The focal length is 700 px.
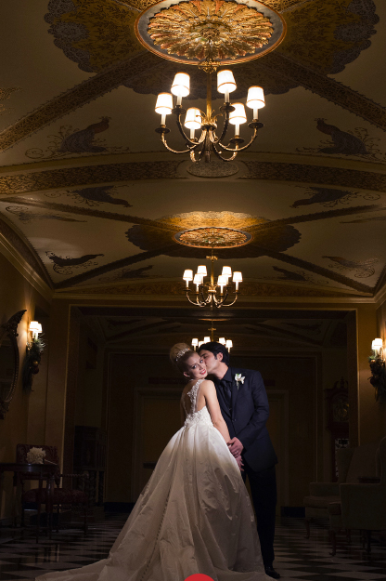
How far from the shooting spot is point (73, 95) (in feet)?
17.8

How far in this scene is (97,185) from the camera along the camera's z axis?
280 inches

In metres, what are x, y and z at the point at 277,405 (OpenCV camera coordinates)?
(1.99, 2.69, 16.40)

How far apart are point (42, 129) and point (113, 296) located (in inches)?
232

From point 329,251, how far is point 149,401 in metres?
7.85

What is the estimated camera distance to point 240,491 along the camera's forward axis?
4.21 m

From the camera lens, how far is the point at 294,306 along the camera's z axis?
459 inches

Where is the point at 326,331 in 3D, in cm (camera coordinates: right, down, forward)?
(285, 87, 1494)

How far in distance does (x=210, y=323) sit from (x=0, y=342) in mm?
6617

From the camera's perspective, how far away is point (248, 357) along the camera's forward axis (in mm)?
16289

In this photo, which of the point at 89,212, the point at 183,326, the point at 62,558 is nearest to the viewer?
the point at 62,558

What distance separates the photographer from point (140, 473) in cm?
1591

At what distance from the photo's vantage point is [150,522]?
13.1 feet

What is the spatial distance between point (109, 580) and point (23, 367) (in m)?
6.62

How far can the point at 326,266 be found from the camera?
34.1 ft

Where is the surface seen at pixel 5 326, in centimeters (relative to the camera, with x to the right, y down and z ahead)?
(-234, 45, 875)

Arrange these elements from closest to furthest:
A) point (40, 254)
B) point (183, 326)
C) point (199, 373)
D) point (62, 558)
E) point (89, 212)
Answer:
point (199, 373), point (62, 558), point (89, 212), point (40, 254), point (183, 326)

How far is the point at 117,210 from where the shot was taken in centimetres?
824

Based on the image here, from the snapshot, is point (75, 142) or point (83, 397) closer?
point (75, 142)

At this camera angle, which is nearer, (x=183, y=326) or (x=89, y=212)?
(x=89, y=212)

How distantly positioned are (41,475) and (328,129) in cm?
506

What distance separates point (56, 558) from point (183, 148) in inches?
151
